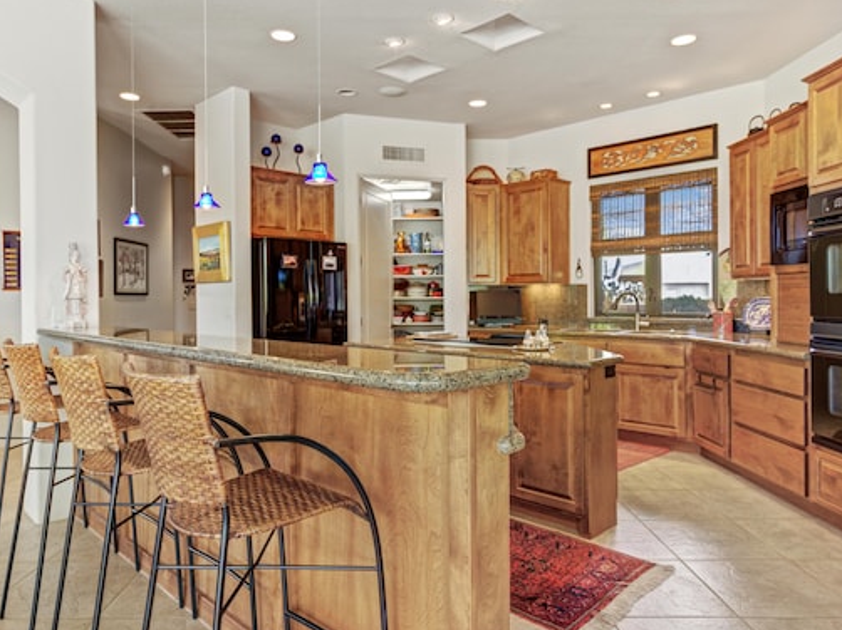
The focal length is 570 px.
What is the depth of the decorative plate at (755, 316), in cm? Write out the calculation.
Endpoints: (755, 296), (756, 332)
Actual span ≈ 28.1 cm
Span in the image = √((756 - 755)² + (332 - 296)²) = 36 px
Distance = focal length · actual span / span in the image = 570 · 28.1 / 36 = 444.9 cm
